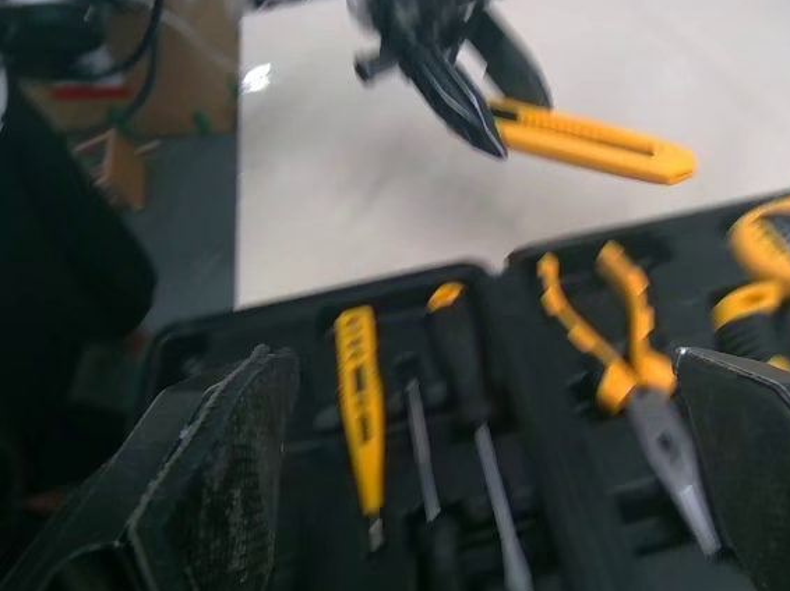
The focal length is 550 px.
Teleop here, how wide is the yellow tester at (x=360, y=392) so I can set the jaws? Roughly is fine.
Probably around 0.02m.
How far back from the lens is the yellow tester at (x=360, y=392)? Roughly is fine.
0.25m, roughly.
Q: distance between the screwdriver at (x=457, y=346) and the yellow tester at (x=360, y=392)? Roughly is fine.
Approximately 0.05m.
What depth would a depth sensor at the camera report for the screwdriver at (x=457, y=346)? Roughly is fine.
0.26m or so.
